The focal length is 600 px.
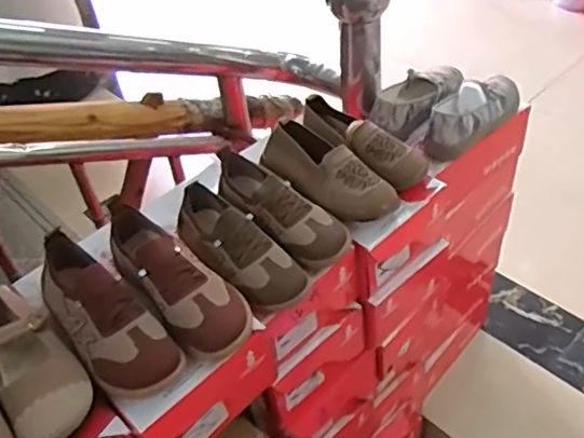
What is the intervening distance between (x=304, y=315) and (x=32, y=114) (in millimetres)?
568

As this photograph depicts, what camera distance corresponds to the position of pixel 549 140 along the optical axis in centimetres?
222.0

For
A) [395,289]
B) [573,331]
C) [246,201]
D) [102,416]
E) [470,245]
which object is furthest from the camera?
[573,331]

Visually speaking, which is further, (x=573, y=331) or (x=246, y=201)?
(x=573, y=331)

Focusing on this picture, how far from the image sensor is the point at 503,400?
141.5 cm

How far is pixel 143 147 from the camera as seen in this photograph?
112.7cm

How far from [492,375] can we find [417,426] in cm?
23.0

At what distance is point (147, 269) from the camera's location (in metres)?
0.693

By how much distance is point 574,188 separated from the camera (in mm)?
2155

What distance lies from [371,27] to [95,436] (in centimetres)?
75.2

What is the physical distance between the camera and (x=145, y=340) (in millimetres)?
669

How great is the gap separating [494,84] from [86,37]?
2.289 feet

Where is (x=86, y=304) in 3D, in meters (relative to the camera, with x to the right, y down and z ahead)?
(-0.233, 0.098, 0.682)

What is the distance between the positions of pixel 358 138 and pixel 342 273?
0.692 ft

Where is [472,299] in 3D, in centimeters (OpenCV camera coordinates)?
(42.4, 18.9, 141.1)

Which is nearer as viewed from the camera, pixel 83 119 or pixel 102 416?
pixel 102 416

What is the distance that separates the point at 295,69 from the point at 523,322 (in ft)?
3.065

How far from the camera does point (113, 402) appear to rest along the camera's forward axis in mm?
653

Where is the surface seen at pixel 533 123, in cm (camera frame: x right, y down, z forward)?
(90.9, -35.9, 225.5)

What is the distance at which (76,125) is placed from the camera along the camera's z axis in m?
1.040

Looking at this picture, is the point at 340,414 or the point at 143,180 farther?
the point at 143,180

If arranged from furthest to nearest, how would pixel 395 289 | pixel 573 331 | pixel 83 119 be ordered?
pixel 573 331 → pixel 83 119 → pixel 395 289

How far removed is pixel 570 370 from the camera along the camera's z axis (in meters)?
1.483
